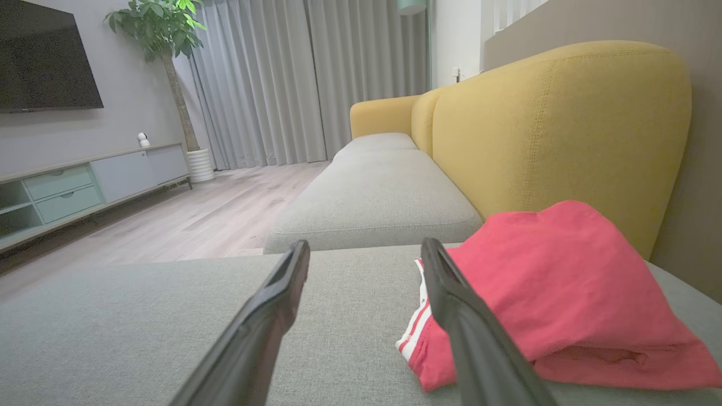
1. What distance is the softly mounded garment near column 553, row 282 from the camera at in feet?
0.7
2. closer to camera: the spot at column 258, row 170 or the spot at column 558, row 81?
spot at column 558, row 81
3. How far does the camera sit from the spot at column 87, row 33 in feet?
7.4
